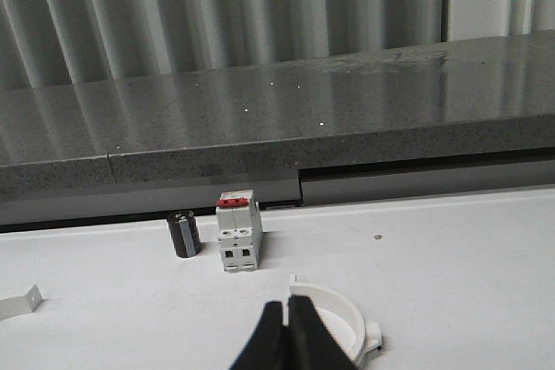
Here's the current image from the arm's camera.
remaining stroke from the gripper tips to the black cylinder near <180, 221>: 358 millimetres.
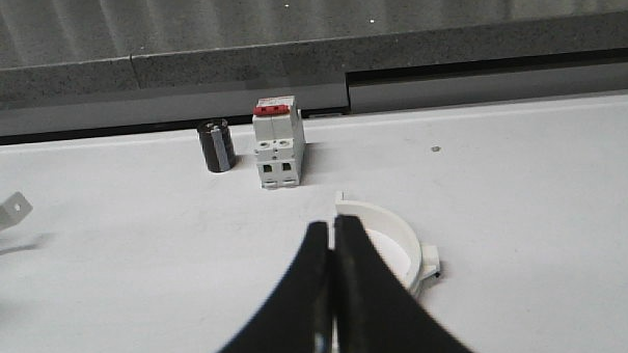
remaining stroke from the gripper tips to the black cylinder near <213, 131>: 357 millimetres.
